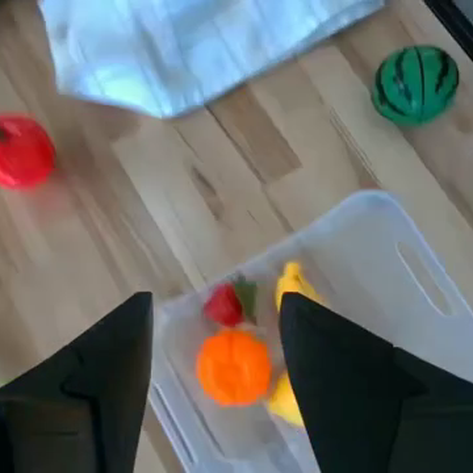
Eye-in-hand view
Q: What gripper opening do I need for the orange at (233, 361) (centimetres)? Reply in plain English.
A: To fit around the orange at (233, 361), the fingers should spread 5.2 centimetres.
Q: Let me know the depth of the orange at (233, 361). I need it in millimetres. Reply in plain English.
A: The estimated depth of the orange at (233, 361) from the camera is 296 millimetres.
